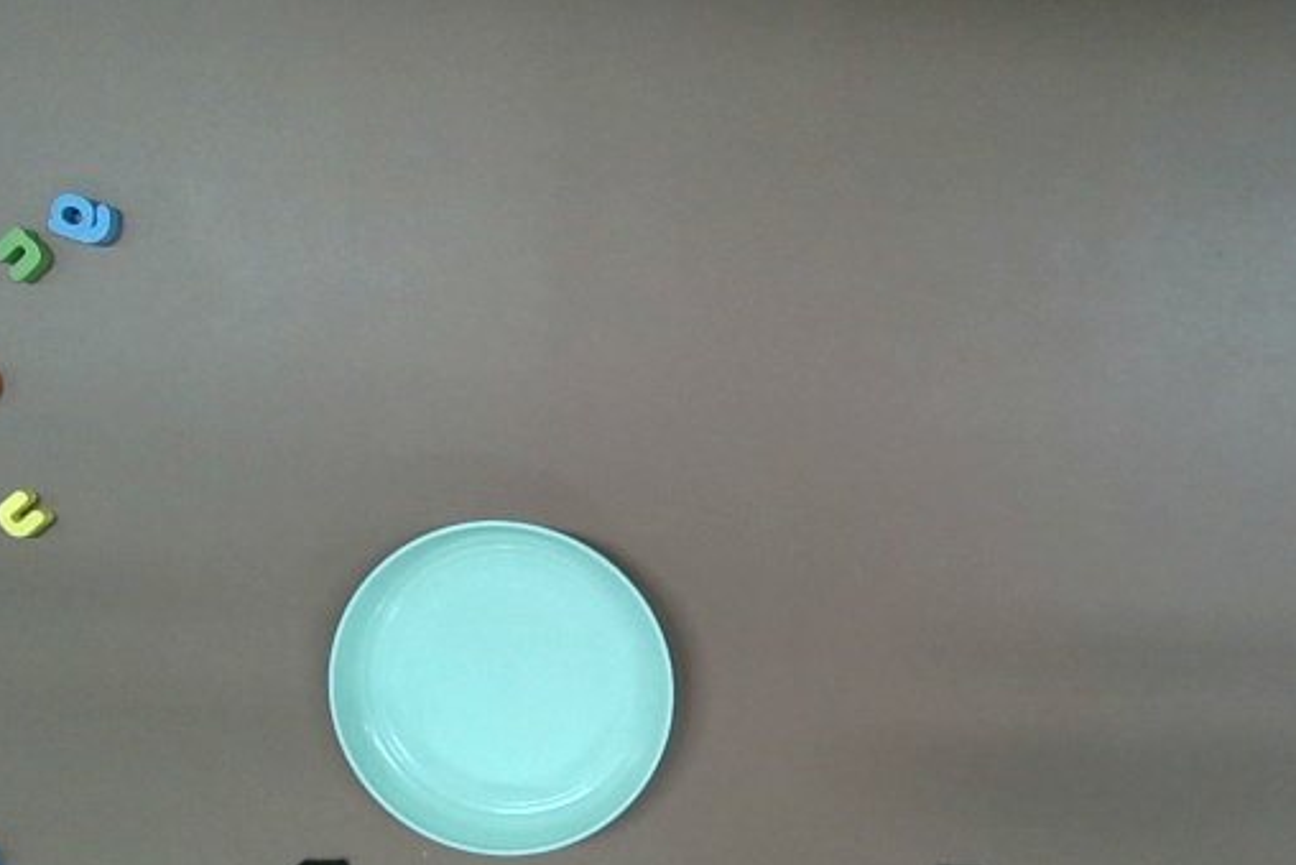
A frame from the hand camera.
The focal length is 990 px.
Operator: I'm curious how wide the pale green plate is. Answer in cm.
Robot: 19.9
